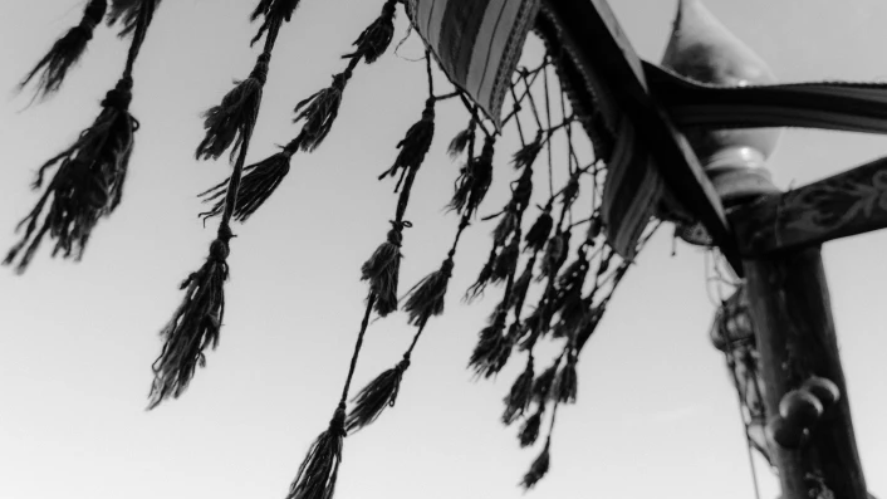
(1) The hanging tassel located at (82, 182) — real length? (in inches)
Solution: about 4.9 in
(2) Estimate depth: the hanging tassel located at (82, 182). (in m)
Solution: about 0.427 m
